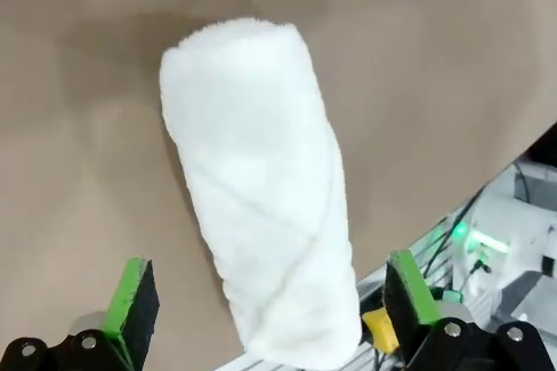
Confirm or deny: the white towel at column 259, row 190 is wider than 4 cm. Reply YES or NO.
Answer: YES
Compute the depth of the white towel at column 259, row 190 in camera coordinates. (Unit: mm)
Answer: approx. 203 mm
